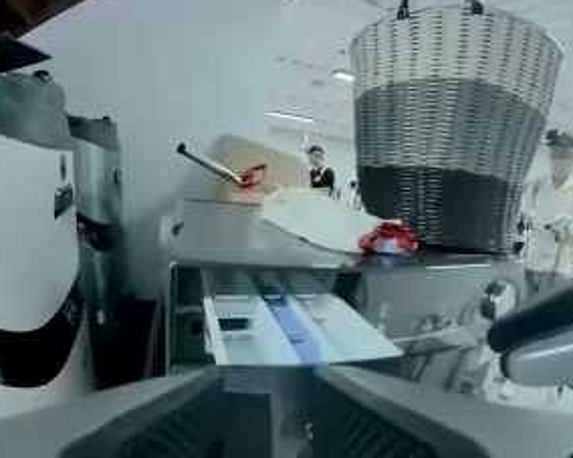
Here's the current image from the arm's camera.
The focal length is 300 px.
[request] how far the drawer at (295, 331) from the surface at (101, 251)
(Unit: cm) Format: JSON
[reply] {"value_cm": 98.8}
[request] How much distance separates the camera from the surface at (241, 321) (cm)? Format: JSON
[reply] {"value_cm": 30.5}
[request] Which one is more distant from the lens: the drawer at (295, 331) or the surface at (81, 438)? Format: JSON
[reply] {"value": "drawer at (295, 331)"}
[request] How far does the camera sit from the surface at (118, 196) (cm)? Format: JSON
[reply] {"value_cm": 116.5}
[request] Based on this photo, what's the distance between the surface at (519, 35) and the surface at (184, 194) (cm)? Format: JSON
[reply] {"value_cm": 155.7}
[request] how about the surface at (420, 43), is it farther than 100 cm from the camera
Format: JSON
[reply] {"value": false}
